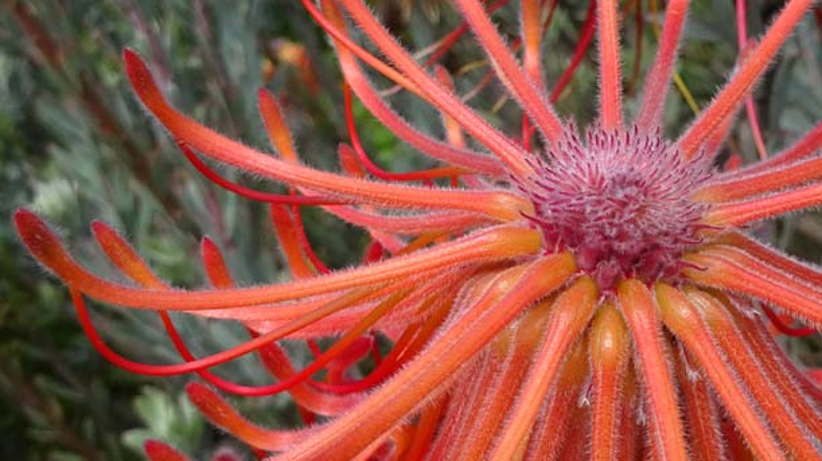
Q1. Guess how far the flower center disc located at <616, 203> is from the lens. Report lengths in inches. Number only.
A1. 5.7

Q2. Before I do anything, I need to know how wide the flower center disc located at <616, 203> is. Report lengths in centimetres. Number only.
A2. 1.5

